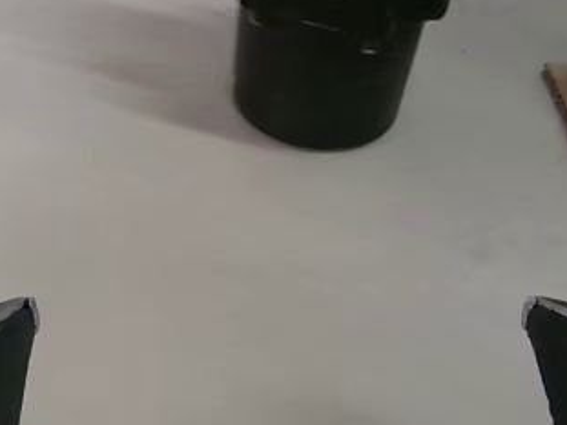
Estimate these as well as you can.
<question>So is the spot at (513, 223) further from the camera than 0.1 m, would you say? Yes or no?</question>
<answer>yes</answer>
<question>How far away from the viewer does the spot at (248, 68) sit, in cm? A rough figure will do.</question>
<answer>approx. 19 cm</answer>
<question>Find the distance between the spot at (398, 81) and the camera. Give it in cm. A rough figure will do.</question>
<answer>approx. 19 cm</answer>
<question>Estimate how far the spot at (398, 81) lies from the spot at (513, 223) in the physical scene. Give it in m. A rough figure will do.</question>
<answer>approx. 0.05 m</answer>
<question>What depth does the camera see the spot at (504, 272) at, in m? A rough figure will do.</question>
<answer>approx. 0.17 m</answer>
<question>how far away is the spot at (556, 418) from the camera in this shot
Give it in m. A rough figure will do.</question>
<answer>approx. 0.10 m</answer>
